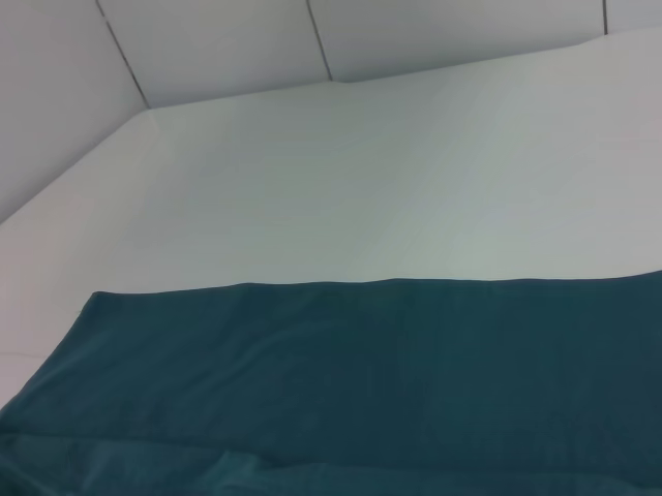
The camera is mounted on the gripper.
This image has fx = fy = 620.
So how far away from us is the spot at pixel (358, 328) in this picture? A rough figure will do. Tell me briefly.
I'd say 19 inches.
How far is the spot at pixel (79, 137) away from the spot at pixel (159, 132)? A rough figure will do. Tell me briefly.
They're about 5 inches apart.
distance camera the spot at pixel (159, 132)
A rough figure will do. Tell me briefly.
About 40 inches from the camera.
